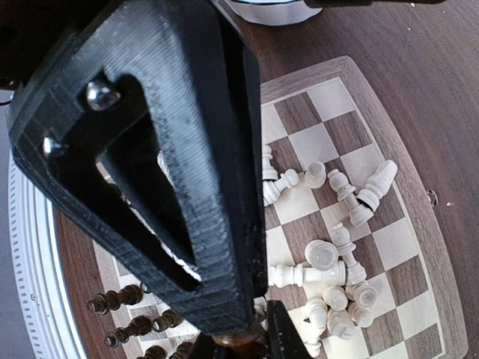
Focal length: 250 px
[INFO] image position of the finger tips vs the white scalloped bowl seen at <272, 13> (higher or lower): lower
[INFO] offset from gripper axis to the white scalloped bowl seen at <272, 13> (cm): 2.7 to the right, 15.2 up
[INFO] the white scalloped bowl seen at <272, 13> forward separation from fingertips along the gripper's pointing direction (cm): 20.6
